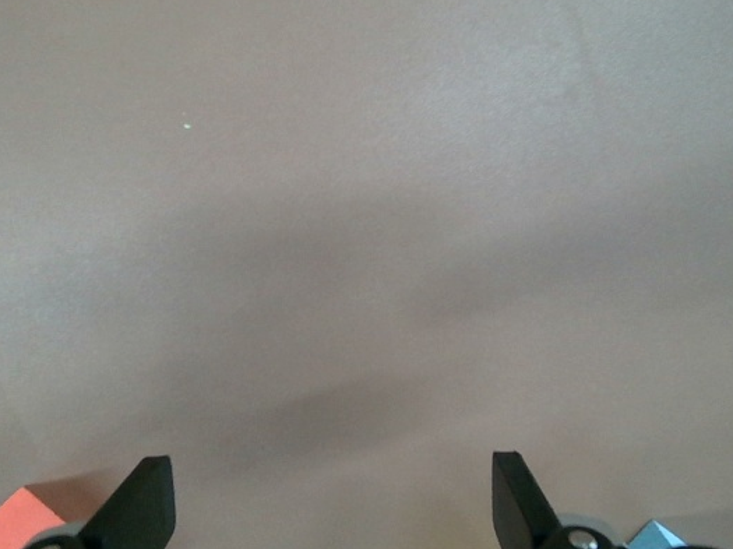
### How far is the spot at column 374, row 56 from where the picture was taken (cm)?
Estimated at 24.4cm.

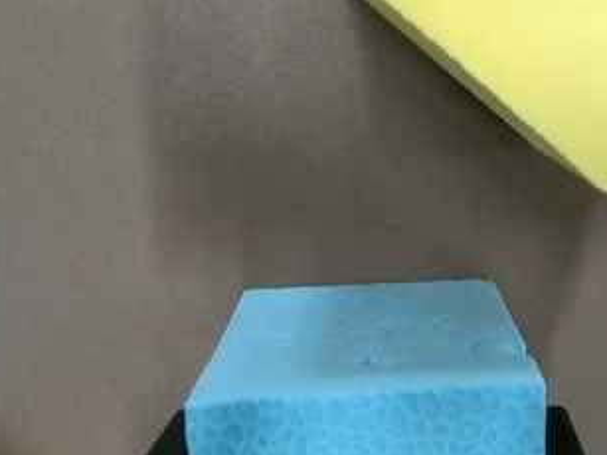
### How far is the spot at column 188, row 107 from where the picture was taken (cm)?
Estimated at 18.0cm.

